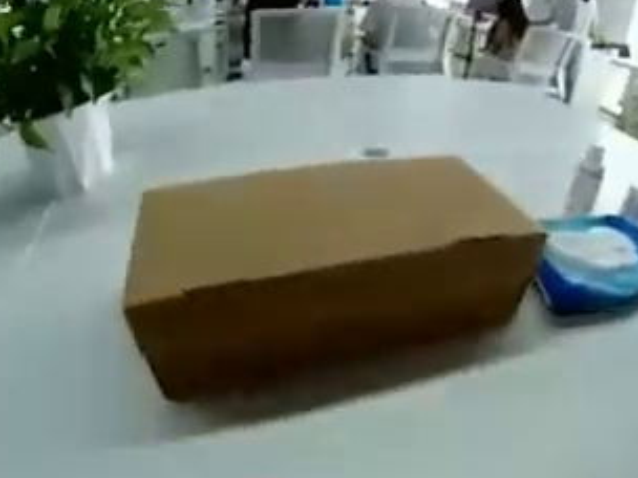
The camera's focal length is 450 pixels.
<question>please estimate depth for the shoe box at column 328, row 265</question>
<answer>It's roughly 272 millimetres from the lens.</answer>
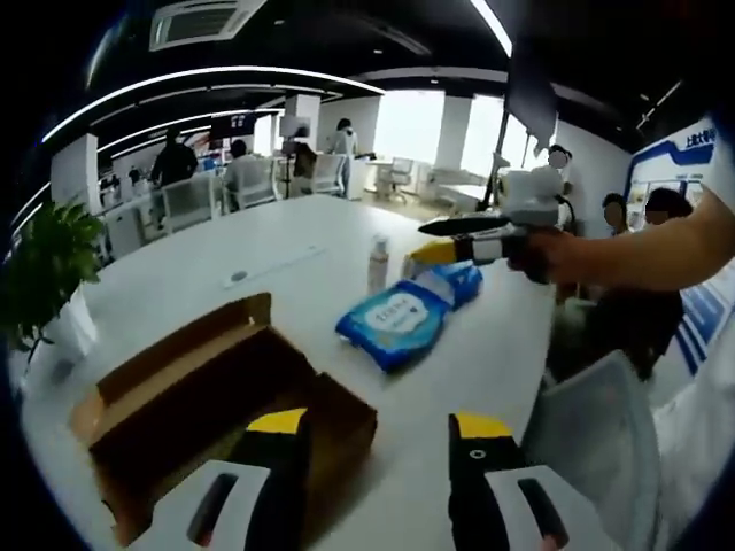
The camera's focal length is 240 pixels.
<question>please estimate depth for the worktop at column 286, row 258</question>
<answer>It's roughly 568 millimetres from the lens.</answer>
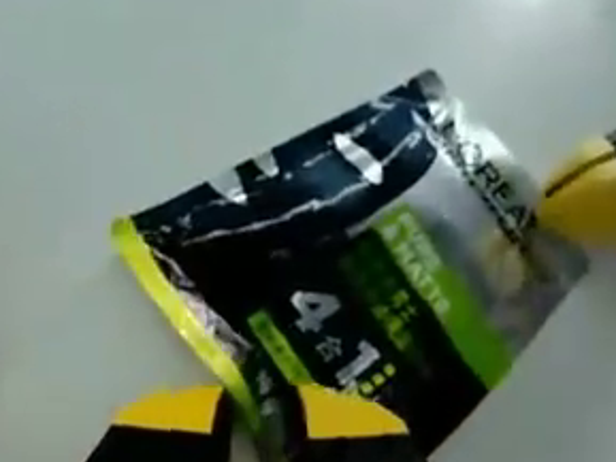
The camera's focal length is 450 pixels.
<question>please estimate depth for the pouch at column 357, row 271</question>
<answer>It's roughly 157 millimetres from the lens.</answer>
